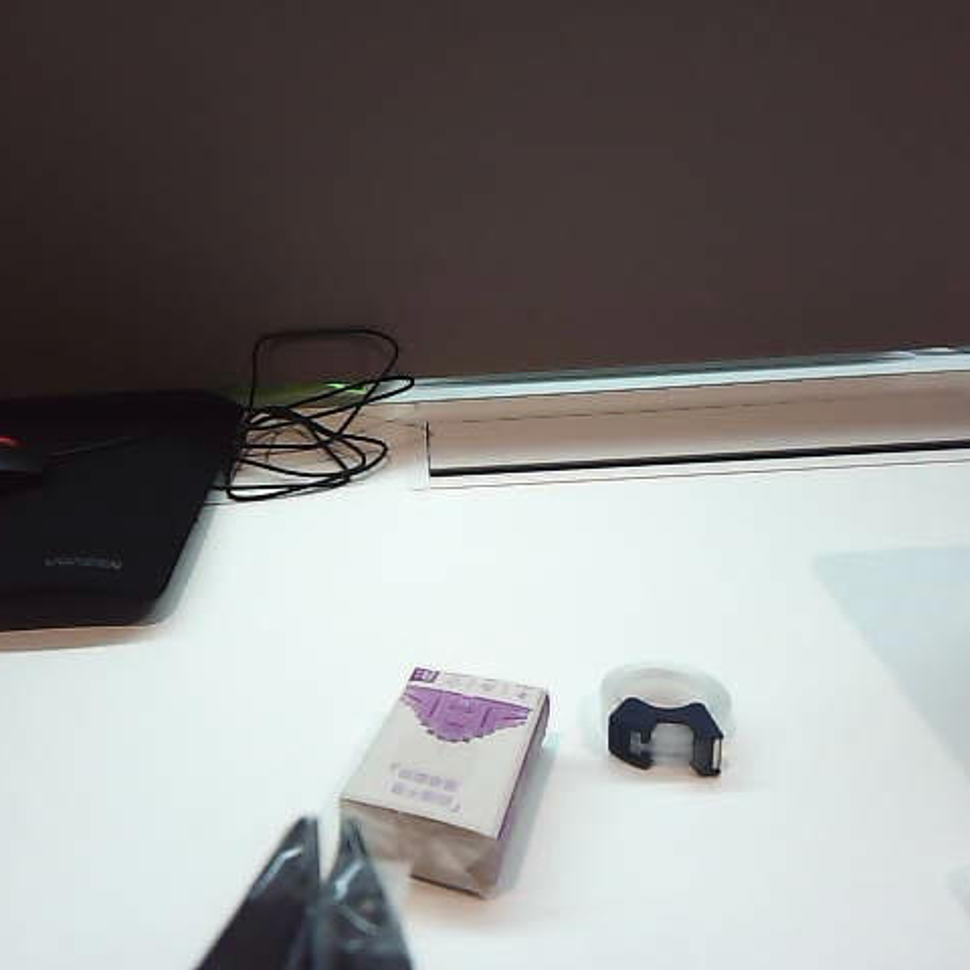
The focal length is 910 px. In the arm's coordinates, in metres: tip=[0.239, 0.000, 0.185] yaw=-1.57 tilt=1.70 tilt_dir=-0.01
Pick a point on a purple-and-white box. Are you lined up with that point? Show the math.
Purple-and-white box: pixel (431, 793)
Going straight down, the gripper lands: below the image
Offset right in the image ≈ 0.004 m
Offset up in the image ≈ 0.163 m
Image right, in the arm's axes = (cos(yaw), sin(yaw)) = (cos(-1.57), sin(-1.57)) = (0.001, -1.000)
Image up, in the arm's axes = (-sin(yaw), cos(yaw)) = (1.000, 0.001)
Move = offset right × image right + offset up × image up = 0.004 × (0.001, -1.000) + 0.163 × (1.000, 0.001) = (0.163, -0.004) m
New position = tip + move = (0.239, 0.000) + (0.163, -0.004) = (0.402, -0.004) m
Distance to move = √(0.163² + (-0.004)²) = 0.163 m
Lined up (within 0.02 m)? 0.163 ≥ 0.02, so no
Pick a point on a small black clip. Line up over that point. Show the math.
Small black clip: pixel (633, 716)
Going straight down, the gripper lands: below the image
Offset right in the image ≈ 0.079 m
Offset up in the image ≈ 0.210 m
Image right, in the arm's axes = (cos(yaw), sin(yaw)) = (cos(-1.57), sin(-1.57)) = (0.001, -1.000)
Image up, in the arm's axes = (-sin(yaw), cos(yaw)) = (1.000, 0.001)
Move = offset right × image right + offset up × image up = 0.079 × (0.001, -1.000) + 0.210 × (1.000, 0.001) = (0.210, -0.079) m
New position = tip + move = (0.239, 0.000) + (0.210, -0.079) = (0.449, -0.079) m
Distance to move = √(0.210² + (-0.079)²) = 0.224 m
Lined up to begin with (within 0.02 m)? 0.224 ≥ 0.02, so no
